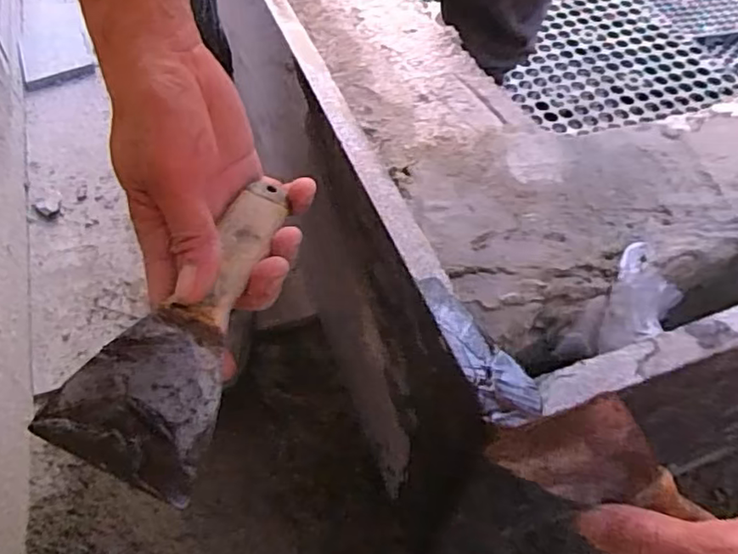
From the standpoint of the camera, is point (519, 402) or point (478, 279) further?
point (478, 279)

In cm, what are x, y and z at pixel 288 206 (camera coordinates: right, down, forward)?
(-4.8, -4.1, 34.1)

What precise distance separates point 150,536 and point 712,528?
496mm

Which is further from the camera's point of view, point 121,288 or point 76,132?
point 76,132

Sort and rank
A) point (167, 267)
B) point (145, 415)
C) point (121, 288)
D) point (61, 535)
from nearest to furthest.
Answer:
point (145, 415), point (167, 267), point (61, 535), point (121, 288)

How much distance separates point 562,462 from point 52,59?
3.461 feet

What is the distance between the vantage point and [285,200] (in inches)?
13.41

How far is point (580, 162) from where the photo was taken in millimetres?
425

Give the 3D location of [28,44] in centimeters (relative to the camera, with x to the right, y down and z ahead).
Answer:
(-62.6, -42.7, 100.2)

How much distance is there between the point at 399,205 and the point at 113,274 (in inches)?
20.19

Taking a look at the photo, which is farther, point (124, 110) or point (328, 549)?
point (328, 549)

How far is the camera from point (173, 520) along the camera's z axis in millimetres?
610

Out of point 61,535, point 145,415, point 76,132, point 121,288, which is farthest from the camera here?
point 76,132

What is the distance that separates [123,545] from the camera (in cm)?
57.3

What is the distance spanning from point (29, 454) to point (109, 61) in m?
0.48

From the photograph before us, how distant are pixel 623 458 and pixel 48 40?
1.12m

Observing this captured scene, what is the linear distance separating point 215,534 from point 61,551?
143 millimetres

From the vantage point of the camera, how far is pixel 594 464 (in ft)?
1.02

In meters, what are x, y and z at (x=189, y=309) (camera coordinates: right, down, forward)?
(-0.088, 0.016, 0.284)

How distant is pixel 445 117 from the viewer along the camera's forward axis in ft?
1.47

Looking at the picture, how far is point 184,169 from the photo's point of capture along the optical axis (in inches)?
10.72

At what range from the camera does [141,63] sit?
277 mm

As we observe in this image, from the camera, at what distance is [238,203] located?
32.9cm
